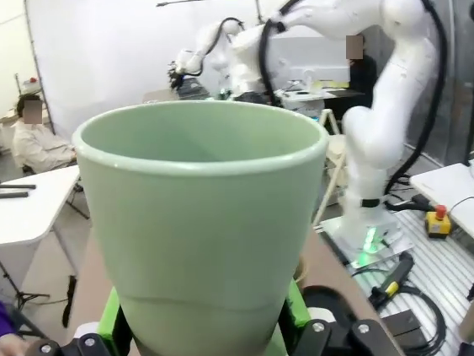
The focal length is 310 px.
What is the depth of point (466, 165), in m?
1.003
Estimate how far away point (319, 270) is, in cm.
60.1
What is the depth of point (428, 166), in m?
2.681
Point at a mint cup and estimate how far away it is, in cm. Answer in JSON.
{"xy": [200, 188], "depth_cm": 6.1}
